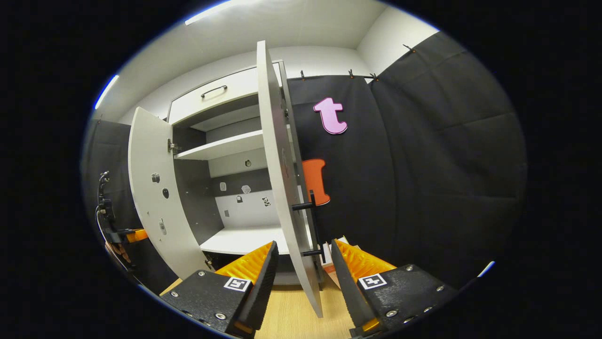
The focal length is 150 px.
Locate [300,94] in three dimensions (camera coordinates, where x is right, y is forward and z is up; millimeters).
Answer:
(-9, 884, 595)

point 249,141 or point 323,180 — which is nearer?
point 249,141

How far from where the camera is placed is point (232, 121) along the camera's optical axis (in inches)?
26.48

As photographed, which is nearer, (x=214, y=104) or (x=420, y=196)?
(x=214, y=104)

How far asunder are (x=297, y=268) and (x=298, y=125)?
848 mm

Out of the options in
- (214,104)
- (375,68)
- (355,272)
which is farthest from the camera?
(375,68)

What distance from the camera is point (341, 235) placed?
0.86 metres

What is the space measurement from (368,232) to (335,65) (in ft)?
5.46

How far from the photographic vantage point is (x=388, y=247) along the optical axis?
0.84 m

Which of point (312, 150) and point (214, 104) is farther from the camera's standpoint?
point (312, 150)

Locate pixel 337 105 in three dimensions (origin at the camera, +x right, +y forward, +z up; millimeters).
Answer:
(235, 878, 506)

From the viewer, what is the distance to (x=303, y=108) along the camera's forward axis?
0.87 metres

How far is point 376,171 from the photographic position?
34.37 inches

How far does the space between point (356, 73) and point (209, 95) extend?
139.7cm

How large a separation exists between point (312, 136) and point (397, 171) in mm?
616

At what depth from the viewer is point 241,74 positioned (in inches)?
17.02

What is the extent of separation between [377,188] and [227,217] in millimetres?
928

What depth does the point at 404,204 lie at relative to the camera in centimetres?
80.7

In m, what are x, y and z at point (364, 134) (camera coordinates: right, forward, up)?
(0.403, 0.882, 0.283)

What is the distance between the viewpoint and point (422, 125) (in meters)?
0.62

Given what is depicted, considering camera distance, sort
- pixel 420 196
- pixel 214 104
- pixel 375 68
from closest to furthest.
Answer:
pixel 214 104 < pixel 420 196 < pixel 375 68

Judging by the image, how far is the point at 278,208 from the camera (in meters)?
0.18

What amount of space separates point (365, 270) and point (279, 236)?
0.61 m
